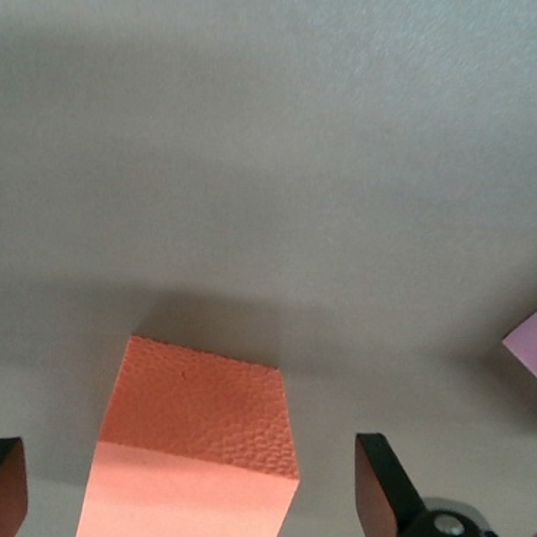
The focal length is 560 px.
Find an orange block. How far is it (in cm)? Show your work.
Pixel: (193, 476)
Opposite edges: (94, 459), (289, 504)
Apparent size = √((289 − 94)² + (504 − 459)²) = 200 px
Real size ≈ 5.8 cm
Distance from the camera = focal length × real size / apparent size = 560 × 5.8 / 200 = 16.2 cm
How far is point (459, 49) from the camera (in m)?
0.18
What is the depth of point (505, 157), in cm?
19.2
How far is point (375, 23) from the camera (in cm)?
17.6
